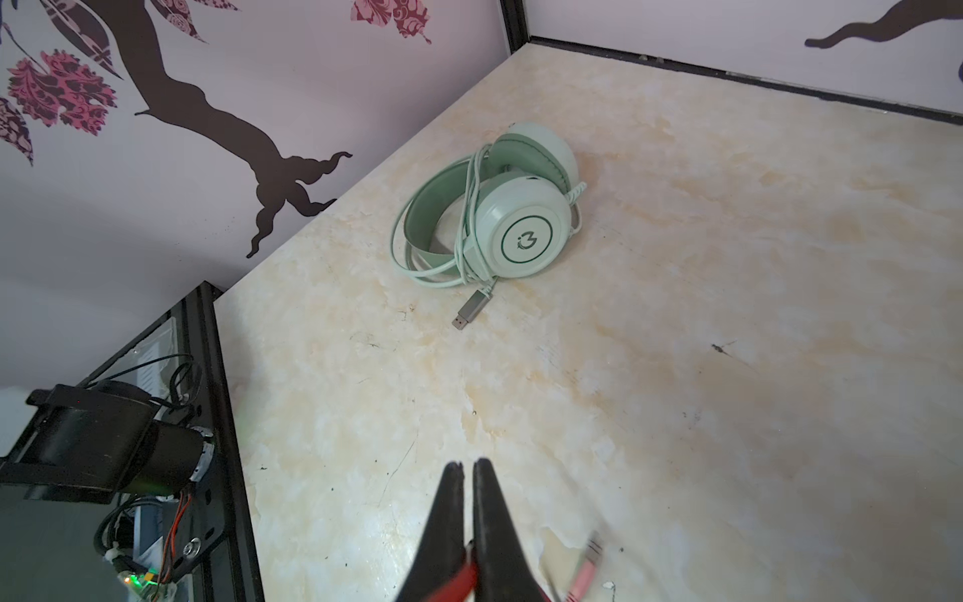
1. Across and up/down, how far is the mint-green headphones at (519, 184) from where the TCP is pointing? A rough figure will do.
5 centimeters right / 3 centimeters up
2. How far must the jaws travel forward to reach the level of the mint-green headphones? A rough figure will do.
about 24 centimeters
